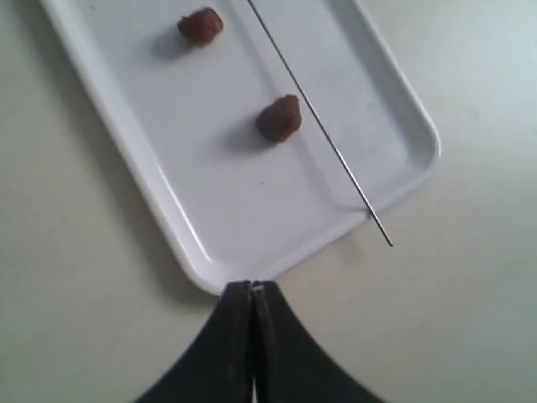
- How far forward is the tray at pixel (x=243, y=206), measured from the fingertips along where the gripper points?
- 5.8 in forward.
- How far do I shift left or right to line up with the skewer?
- Best guess: 0.3 in right.
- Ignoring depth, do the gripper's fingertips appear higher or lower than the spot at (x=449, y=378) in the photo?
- In the photo, the gripper's fingertips appear higher than the spot at (x=449, y=378).
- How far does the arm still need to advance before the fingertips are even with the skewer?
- Close to 8.4 in.
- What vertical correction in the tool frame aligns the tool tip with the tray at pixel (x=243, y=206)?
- You'd move 1.1 in down.
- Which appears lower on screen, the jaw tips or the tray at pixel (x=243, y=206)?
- In the 2D image, the jaw tips appear lower than the tray at pixel (x=243, y=206).
